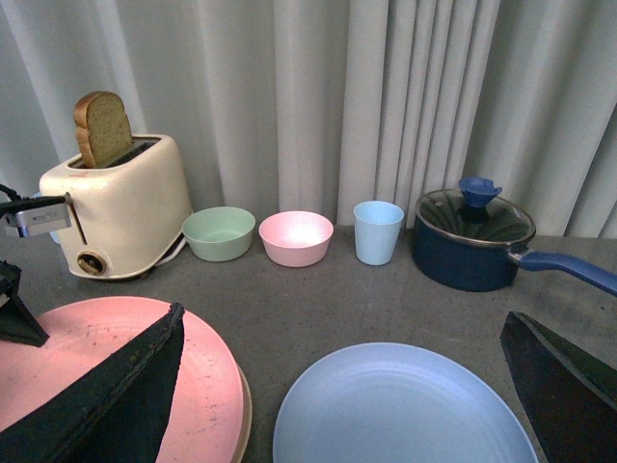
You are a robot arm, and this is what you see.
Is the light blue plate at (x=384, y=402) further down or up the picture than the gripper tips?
Down
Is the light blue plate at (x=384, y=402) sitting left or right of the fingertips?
Right
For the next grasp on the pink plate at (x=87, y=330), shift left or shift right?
Left
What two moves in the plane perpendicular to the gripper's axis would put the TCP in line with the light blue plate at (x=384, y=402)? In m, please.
0.067 m to the right / 0.266 m down
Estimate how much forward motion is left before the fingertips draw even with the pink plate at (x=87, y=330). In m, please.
0.226 m
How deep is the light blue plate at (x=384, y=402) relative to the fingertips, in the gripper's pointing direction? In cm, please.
17.2 cm
